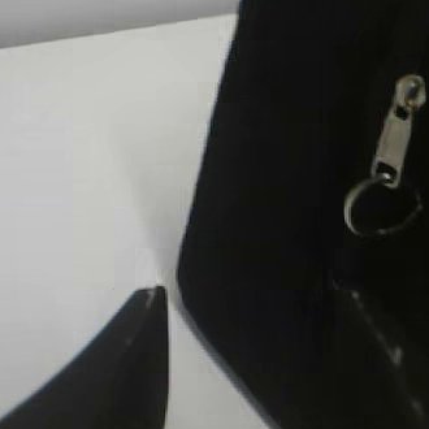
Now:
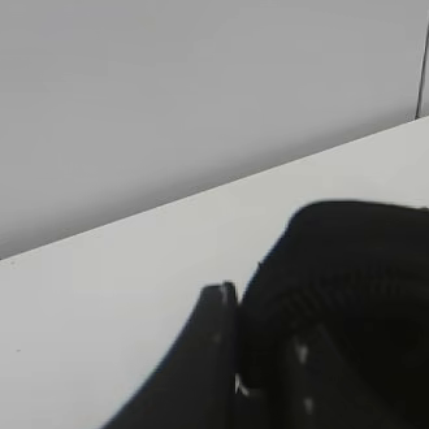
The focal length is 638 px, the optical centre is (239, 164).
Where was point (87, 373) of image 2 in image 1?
[66, 143]
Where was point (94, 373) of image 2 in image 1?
[73, 143]
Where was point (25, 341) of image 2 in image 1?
[5, 112]
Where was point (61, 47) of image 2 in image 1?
out of view
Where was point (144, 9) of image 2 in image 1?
out of view
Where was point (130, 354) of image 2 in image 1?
[112, 132]
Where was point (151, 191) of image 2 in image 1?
[146, 9]
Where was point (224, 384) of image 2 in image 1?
on the gripper
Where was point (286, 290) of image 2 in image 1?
on the gripper
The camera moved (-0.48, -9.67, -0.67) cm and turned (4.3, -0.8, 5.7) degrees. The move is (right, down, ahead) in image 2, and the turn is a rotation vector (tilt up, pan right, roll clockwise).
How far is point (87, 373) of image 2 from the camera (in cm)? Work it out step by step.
In image 1: (66, 143)
Lens distortion: small
Without the rotation = (66, 143) rotated by (-4.3, 0.8, -5.7) degrees = (76, 208)
Disparity in y = 208 - 373 = -165 px
Pixels from centre = 208 - 164 = 44 px
Depth = (focal length * move down - pixels from centre * move ahead) / disparity = (638 * (-9.67) - 44 * (-0.67)) / (-165) = (-6169.46 - (-29.48)) / (-165) = -6139.98 / (-165) = 37.2 cm
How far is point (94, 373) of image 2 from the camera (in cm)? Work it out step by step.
In image 1: (73, 143)
Lens distortion: small
Without the rotation = (73, 143) rotated by (-4.3, 0.8, -5.7) degrees = (83, 207)
Disparity in y = 207 - 373 = -166 px
Pixels from centre = 207 - 164 = 43 px
Depth = (focal length * move down - pixels from centre * move ahead) / disparity = (638 * (-9.67) - 43 * (-0.67)) / (-166) = (-6169.46 - (-28.81)) / (-166) = -6140.65 / (-166) = 37.0 cm
